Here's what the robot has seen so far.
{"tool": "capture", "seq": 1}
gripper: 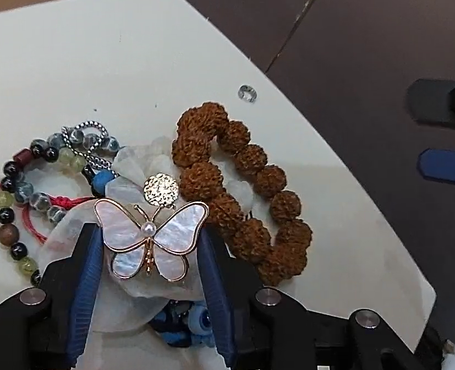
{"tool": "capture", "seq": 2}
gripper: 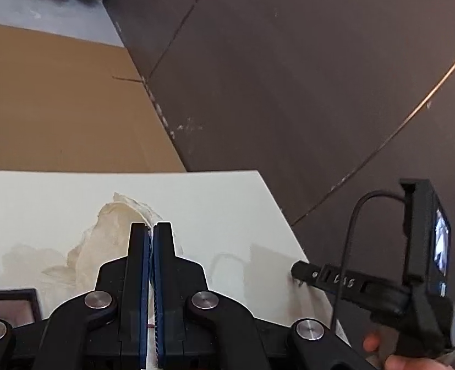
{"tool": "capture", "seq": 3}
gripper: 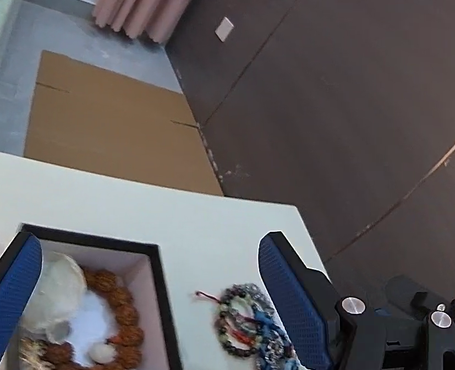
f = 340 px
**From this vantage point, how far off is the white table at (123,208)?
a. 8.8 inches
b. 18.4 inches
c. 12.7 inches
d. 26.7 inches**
c. 12.7 inches

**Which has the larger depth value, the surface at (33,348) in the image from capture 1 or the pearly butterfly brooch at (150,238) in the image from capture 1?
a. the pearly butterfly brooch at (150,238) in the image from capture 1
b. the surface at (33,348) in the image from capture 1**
a. the pearly butterfly brooch at (150,238) in the image from capture 1

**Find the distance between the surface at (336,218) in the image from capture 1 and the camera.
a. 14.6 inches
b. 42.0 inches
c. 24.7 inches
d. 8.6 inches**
d. 8.6 inches

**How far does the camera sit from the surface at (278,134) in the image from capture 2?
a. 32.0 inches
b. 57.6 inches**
a. 32.0 inches

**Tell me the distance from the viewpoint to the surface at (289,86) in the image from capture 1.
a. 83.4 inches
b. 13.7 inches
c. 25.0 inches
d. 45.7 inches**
c. 25.0 inches

